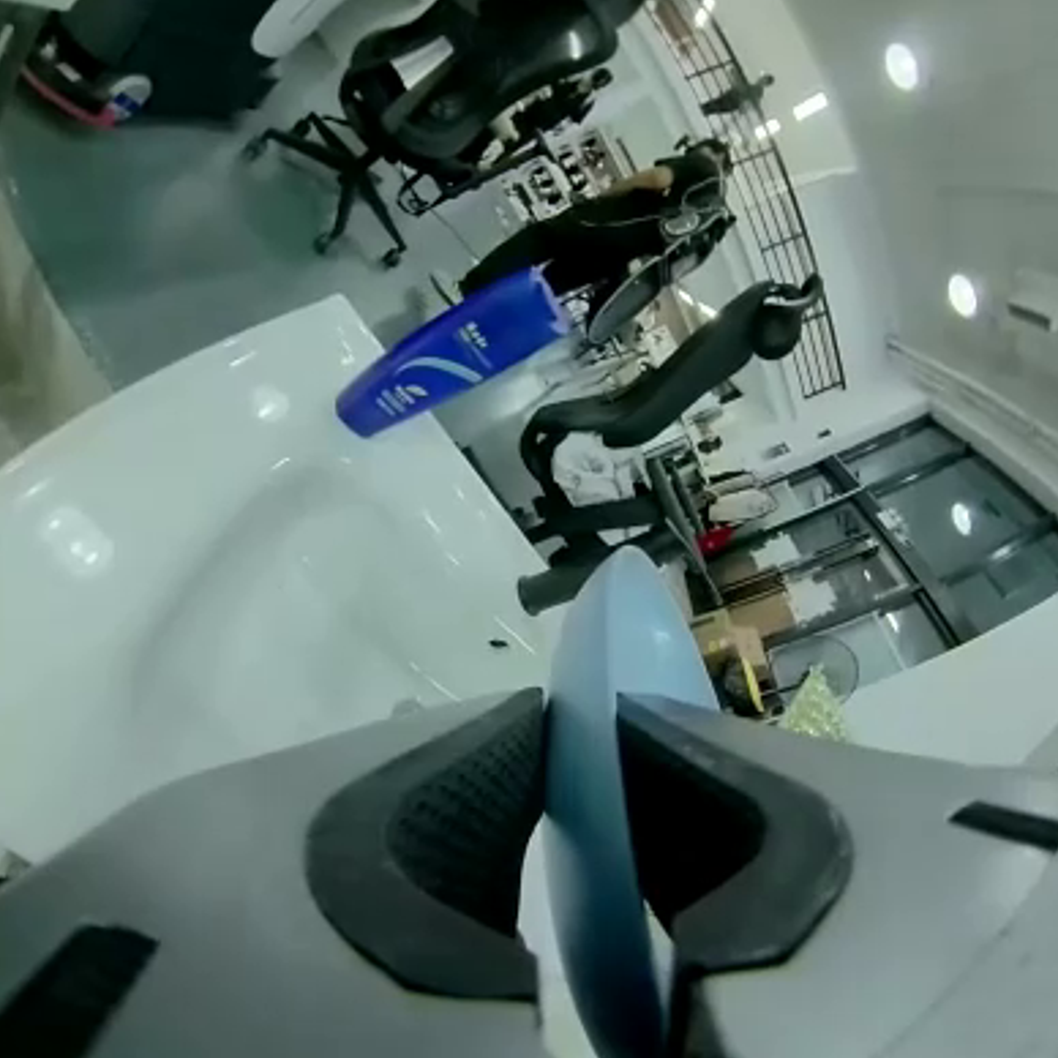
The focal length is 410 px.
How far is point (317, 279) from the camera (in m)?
1.014
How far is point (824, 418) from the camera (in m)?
5.270
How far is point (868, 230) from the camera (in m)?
4.098
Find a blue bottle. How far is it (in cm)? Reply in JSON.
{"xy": [516, 314], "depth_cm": 24.2}
